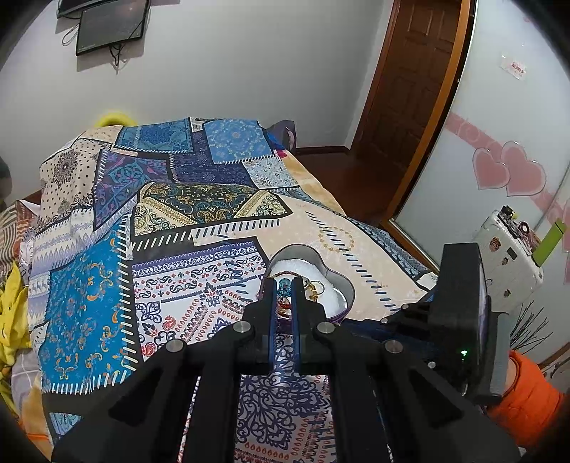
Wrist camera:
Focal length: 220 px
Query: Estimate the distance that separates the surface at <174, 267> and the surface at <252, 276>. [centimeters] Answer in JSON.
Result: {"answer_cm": 9.5}
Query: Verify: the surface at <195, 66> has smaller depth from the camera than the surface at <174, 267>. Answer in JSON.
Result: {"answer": false}
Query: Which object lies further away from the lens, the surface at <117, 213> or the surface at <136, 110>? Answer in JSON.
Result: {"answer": "surface at <136, 110>"}
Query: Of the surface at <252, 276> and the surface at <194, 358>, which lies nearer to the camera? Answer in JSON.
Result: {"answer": "surface at <194, 358>"}
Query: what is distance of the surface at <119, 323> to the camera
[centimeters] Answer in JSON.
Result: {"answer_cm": 15.7}
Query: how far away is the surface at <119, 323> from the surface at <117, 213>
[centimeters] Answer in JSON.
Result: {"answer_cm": 22.6}
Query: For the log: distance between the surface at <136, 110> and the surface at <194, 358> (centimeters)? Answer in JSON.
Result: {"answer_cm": 140.6}
